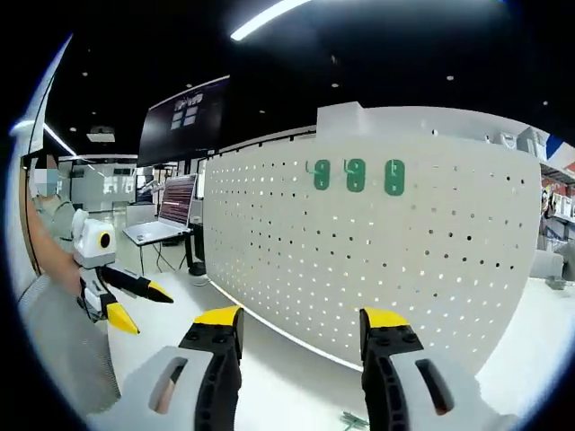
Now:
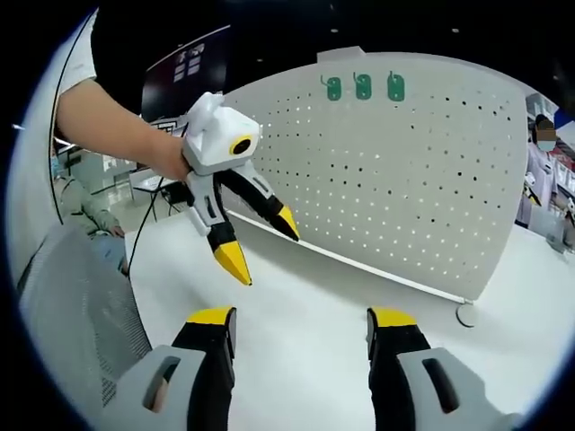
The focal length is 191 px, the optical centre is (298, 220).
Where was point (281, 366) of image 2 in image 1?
out of view
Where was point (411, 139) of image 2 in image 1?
[405, 243]
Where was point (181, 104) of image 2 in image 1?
[177, 152]
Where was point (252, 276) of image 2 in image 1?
hidden
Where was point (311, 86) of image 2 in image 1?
[296, 169]
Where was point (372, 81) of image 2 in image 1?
[366, 168]
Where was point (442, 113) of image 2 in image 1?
[447, 210]
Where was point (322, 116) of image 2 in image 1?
[307, 207]
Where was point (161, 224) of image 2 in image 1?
hidden
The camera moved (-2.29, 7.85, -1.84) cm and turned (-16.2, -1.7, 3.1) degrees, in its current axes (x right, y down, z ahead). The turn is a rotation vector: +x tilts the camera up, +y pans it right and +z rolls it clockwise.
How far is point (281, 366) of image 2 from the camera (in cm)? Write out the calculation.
Same point in image 1: out of view, so can't triangulate
Estimated depth ≈ 16.9 cm
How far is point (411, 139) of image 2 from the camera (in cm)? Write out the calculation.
Same point in image 1: (405, 243)
Lens distortion: too large to triangulate
Estimated depth ≈ 21.7 cm
